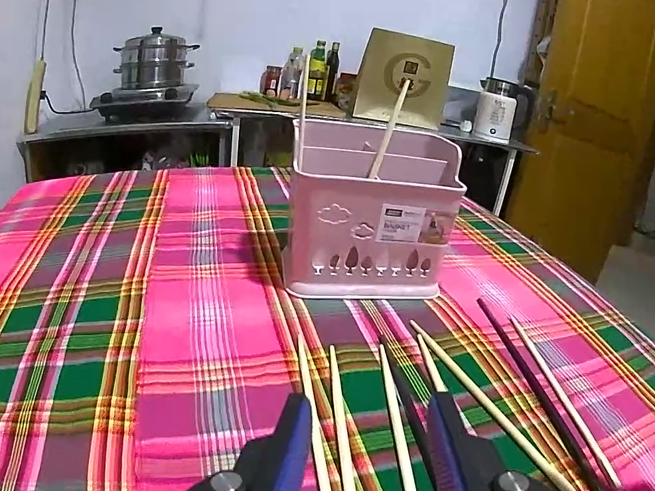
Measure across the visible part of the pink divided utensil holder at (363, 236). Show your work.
Real size ~ 14.1 cm
Edges: (290, 206), (453, 223)
Size in the image = sqrt((453 - 290)**2 + (223 - 206)**2) = 164 px
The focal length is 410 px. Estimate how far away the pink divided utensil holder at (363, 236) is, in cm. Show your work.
Distance from the camera = focal length * real size / size in the image = 410 * 14.1 / 164 = 35.2 cm
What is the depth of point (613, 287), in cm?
227.2
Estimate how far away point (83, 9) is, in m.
1.02
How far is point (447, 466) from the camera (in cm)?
9.1
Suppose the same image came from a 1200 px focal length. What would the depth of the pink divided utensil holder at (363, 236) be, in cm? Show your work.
Distance from the camera = focal length * real size / size in the image = 1200 * 14.1 / 164 = 103.2 cm
